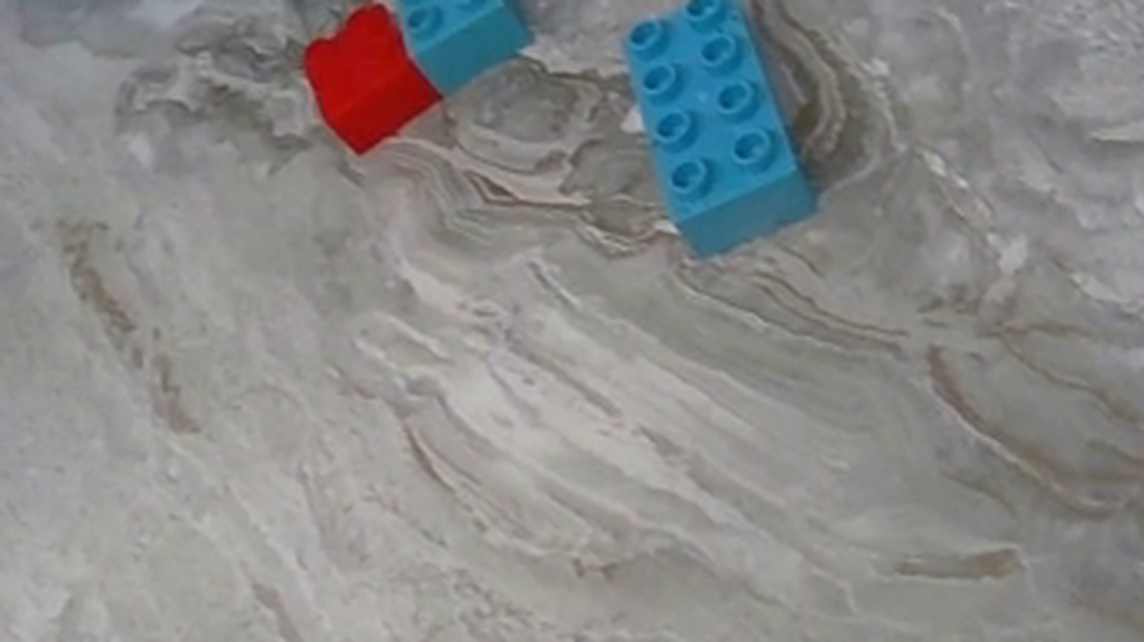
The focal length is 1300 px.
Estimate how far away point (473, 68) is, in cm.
38.7
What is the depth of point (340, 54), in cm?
39.1
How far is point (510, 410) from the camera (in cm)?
33.4
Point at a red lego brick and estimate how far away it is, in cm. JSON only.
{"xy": [374, 91], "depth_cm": 38.2}
